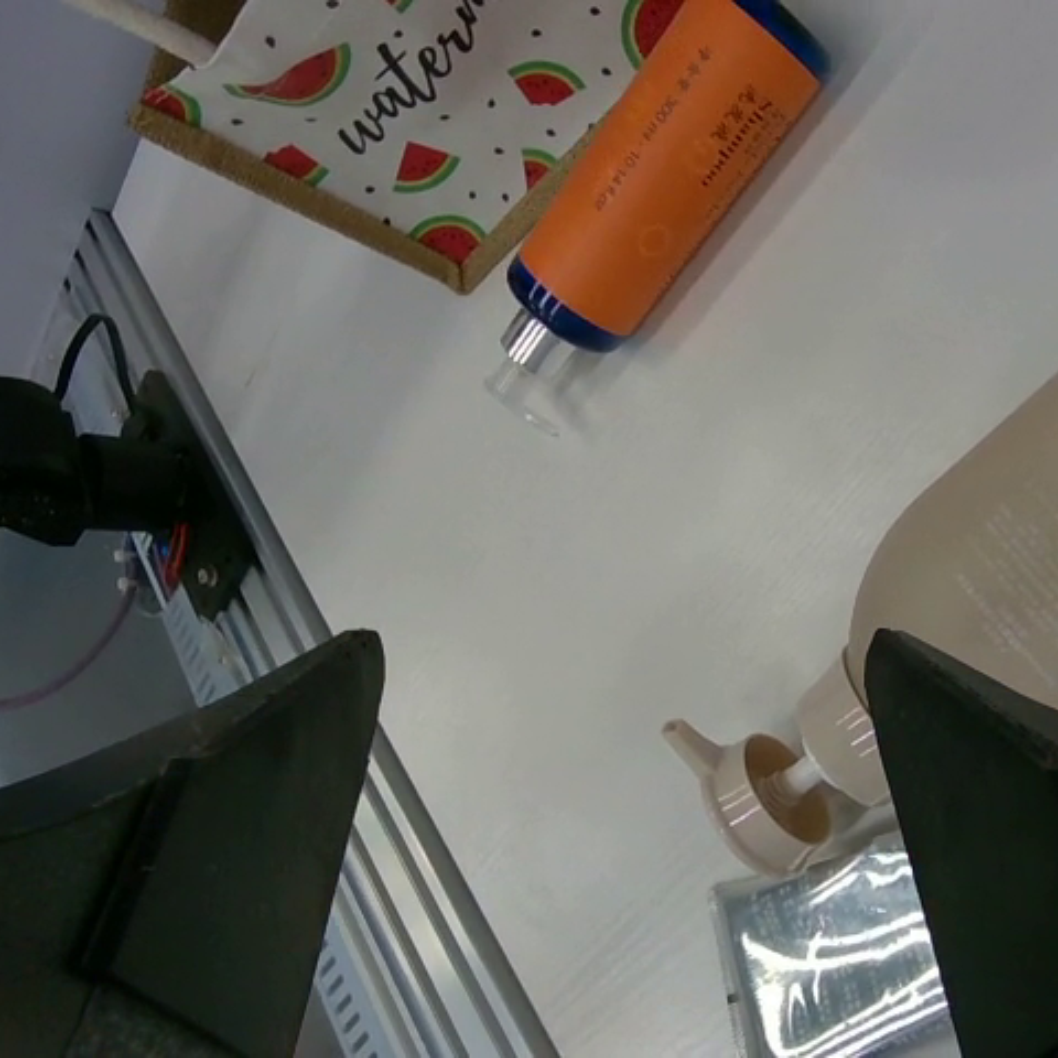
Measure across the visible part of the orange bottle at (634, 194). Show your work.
Physical size ~ 5.5 cm
Edge pixels: (582, 157), (702, 243)
Size in the image = sqrt((702 - 582)**2 + (243 - 157)**2) = 148 px
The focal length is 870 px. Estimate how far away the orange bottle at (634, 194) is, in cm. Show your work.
Distance = focal length * physical size / size in the image = 870 * 5.5 / 148 = 32.3 cm
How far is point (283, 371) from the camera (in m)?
0.540
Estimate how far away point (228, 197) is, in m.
0.594
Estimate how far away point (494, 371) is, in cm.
42.2
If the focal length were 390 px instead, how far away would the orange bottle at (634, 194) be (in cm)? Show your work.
Distance = focal length * physical size / size in the image = 390 * 5.5 / 148 = 14.5 cm
